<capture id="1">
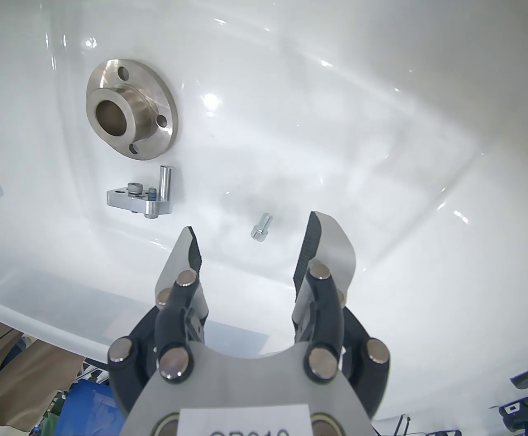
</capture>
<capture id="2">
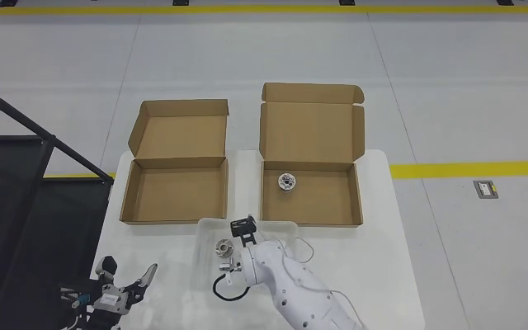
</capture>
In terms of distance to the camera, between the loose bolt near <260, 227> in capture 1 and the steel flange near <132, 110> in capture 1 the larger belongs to the loose bolt.
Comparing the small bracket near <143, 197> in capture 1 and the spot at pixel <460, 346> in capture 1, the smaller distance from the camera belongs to the small bracket near <143, 197> in capture 1.
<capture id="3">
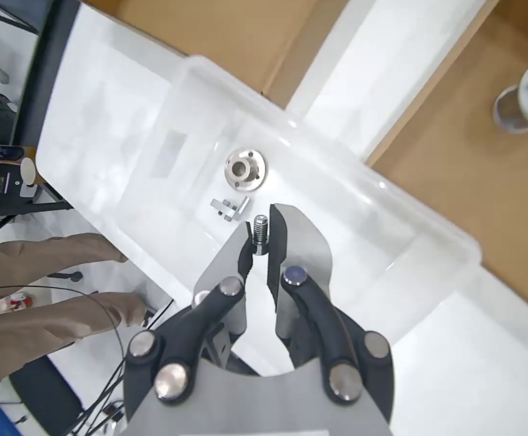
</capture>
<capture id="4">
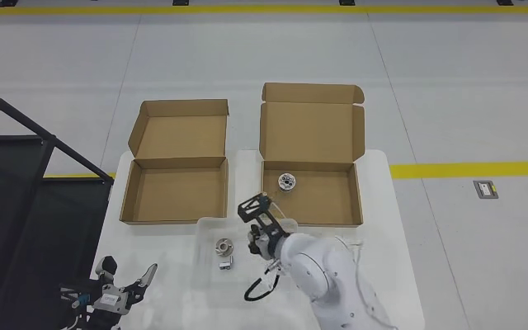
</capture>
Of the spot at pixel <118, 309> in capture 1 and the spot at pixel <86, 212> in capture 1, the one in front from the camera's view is the spot at pixel <86, 212> in capture 1.
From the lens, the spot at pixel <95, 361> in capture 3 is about 1386 millimetres away.
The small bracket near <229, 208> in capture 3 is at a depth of 307 millimetres.
